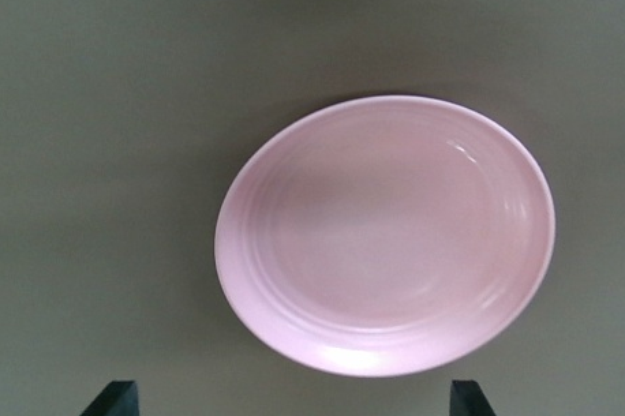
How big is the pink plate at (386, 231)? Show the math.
Real size ~ 19.7 cm
Edge pixels: (216, 235), (553, 235)
Size in the image = 553 - 216 = 337 px
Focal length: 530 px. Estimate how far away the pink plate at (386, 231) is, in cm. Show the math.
Depth = focal length * real size / size in the image = 530 * 19.7 / 337 = 31.0 cm
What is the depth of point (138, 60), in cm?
27.4
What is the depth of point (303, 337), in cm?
35.3
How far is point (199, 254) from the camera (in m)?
0.334
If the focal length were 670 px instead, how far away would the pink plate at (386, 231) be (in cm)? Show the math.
Depth = focal length * real size / size in the image = 670 * 19.7 / 337 = 39.2 cm
